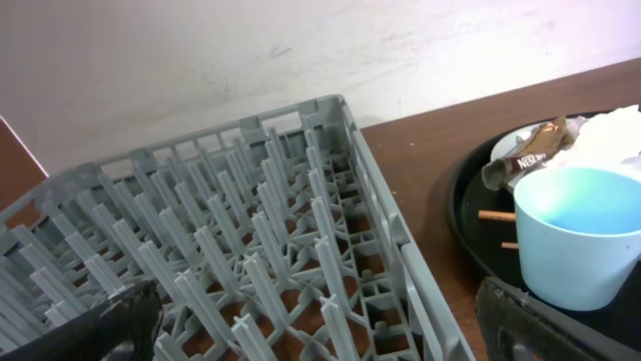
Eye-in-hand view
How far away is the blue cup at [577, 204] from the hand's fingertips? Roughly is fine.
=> Roughly 240 mm
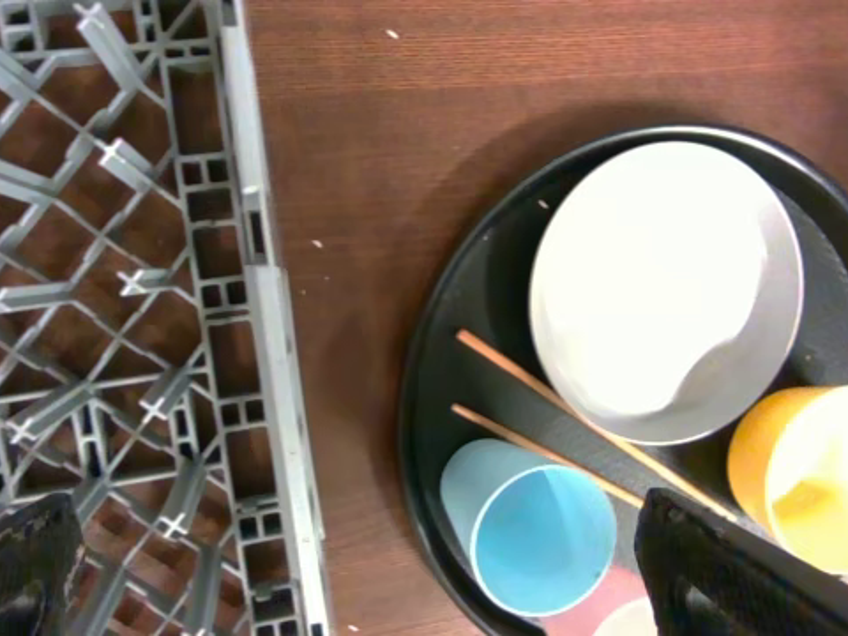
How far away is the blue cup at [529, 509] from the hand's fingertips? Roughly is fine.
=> Roughly 258 mm
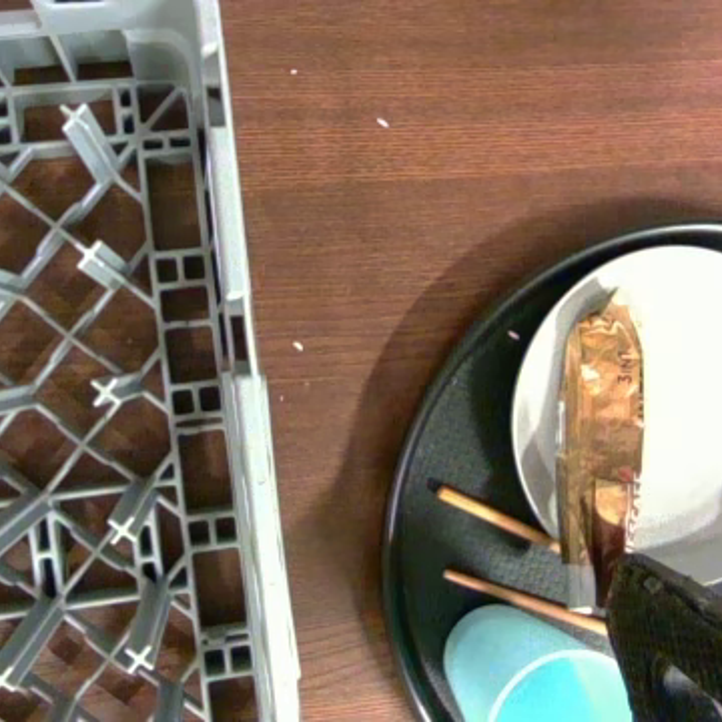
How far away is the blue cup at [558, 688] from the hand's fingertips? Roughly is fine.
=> Roughly 275 mm
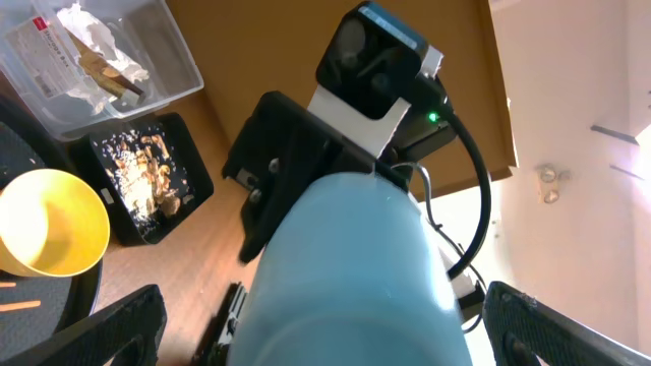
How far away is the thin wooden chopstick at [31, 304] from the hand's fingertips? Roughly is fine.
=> Roughly 410 mm
